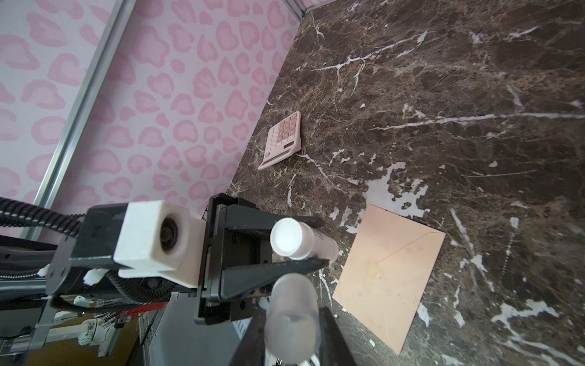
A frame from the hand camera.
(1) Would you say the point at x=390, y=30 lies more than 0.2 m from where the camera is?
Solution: Yes.
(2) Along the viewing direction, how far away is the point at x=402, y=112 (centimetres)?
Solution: About 35.6 cm.
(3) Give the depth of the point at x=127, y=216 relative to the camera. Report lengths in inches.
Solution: That's 4.3 in.
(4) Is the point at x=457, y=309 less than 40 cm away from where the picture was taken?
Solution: Yes.
